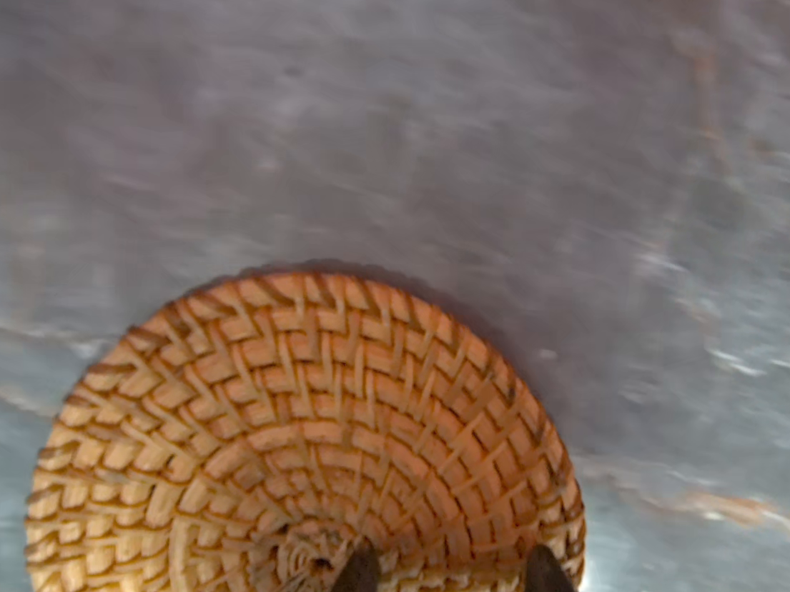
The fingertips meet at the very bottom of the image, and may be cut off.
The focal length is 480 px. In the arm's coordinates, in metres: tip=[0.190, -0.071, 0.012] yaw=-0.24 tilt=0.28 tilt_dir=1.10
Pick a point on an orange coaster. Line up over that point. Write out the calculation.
Orange coaster: at (291, 440)
Going straight down, the gripper lands at: (448, 578)
Error right in the image ≈ -0.029 m
Error up in the image ≈ 0.027 m
Image right, in the arm's axes = (cos(yaw), sin(yaw)) = (cos(-0.24), sin(-0.24)) = (0.971, -0.238)
Image up, in the arm's axes = (-sin(yaw), cos(yaw)) = (0.238, 0.971)
Move = error right × image right + error up × image up = -0.029 × (0.971, -0.238) + 0.027 × (0.238, 0.971) = (-0.022, 0.033) m
Target = tip + move = (0.190, -0.071) + (-0.022, 0.033) = (0.168, -0.038) m
Distance to move = √((-0.022)² + 0.033²) = 0.040 m
Lined up already (within 0.02 m)? 0.040 ≥ 0.02, so no
